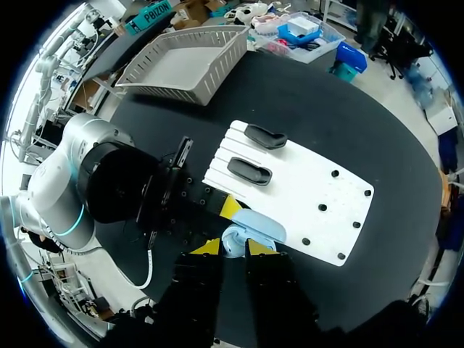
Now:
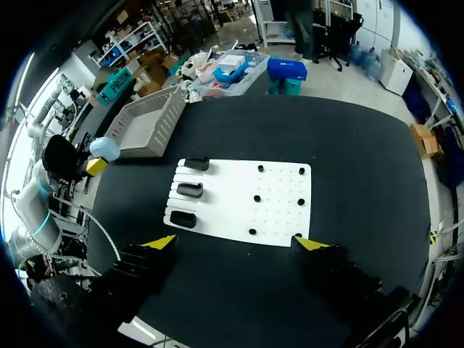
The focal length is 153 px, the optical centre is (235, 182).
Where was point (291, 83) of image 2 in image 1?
[346, 69]
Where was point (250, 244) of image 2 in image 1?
[296, 252]
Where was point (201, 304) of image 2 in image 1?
[220, 296]
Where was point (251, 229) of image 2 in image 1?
[306, 238]
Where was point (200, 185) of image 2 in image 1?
[267, 171]
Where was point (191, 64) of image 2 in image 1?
[248, 11]
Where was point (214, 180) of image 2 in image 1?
[280, 167]
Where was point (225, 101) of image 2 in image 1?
[302, 68]
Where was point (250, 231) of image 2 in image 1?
[303, 240]
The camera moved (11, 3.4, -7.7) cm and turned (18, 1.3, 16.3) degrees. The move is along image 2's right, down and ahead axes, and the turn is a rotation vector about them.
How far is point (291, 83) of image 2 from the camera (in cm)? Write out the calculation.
Same point in image 1: (346, 69)
Lens distortion: too large to triangulate
Estimated depth ≈ 98.7 cm
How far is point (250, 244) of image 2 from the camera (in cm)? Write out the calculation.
Same point in image 1: (296, 252)
Lens distortion: too large to triangulate
Estimated depth ≈ 26.1 cm
